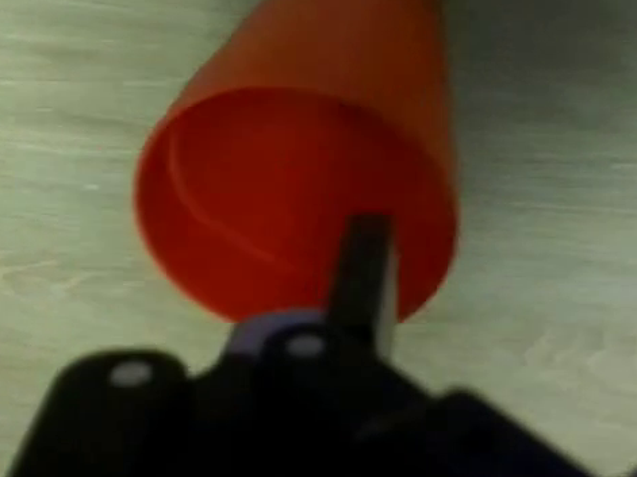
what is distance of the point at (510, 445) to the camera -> The point at (510, 445) sits about 92 mm away.
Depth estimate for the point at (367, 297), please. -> Roughly 131 mm from the viewpoint.
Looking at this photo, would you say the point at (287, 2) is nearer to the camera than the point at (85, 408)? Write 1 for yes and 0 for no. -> 0
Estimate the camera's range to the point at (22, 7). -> The camera is 385 mm from the point at (22, 7).
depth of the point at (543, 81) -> Looks like 363 mm.
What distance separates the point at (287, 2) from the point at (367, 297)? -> Around 171 mm.
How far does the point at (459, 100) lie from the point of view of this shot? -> Roughly 374 mm from the viewpoint.
